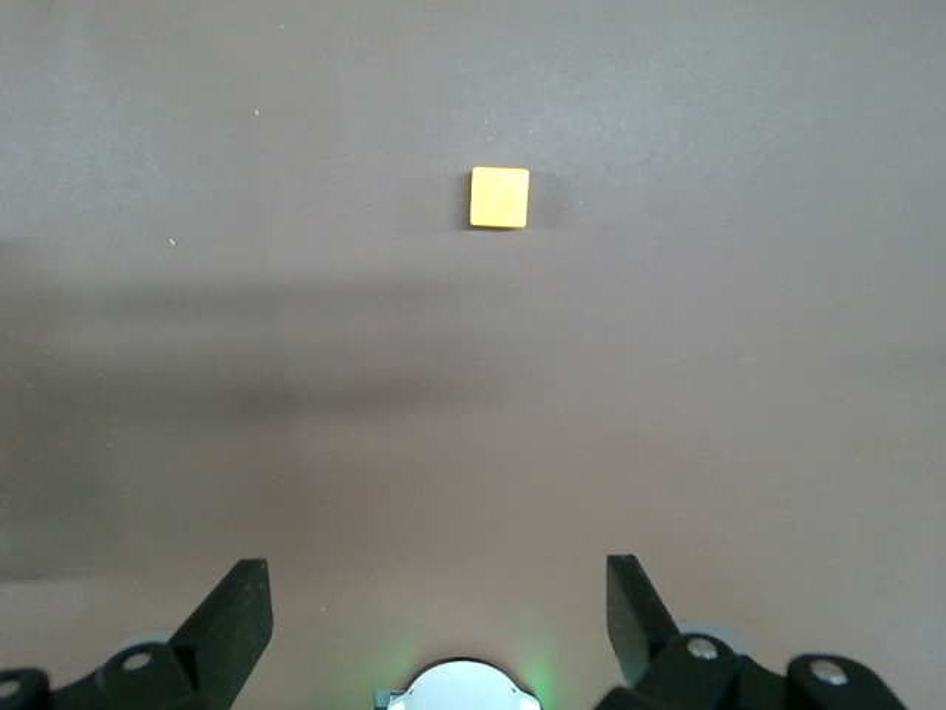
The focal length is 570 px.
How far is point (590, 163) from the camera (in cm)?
53.3
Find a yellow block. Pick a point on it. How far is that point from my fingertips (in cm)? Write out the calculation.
Where the fingertips would meet: pixel (439, 565), depth ≈ 16.4 cm
Yellow block: pixel (500, 188), depth ≈ 49.4 cm
Ahead = object depth - fingertip depth = 49.4 - 16.4 = 33.0 cm
Right of the fingertips ≈ 3.1 cm
Down from the fingertips ≈ -20.5 cm
Total distance = sqrt(ahead^2 + right^2 + down^2) = sqrt(33.0^2 + 3.1^2 + (-20.5)^2) = 39.0 cm
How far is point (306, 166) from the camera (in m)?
0.536
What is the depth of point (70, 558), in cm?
65.0
